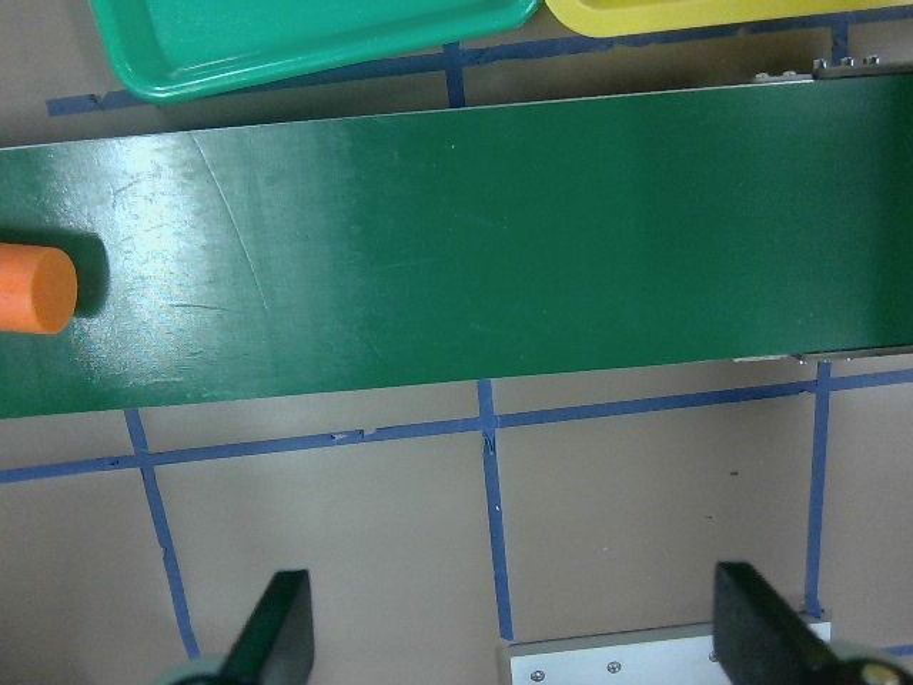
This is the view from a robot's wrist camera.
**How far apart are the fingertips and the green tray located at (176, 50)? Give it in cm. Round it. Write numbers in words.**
Thirty-eight centimetres

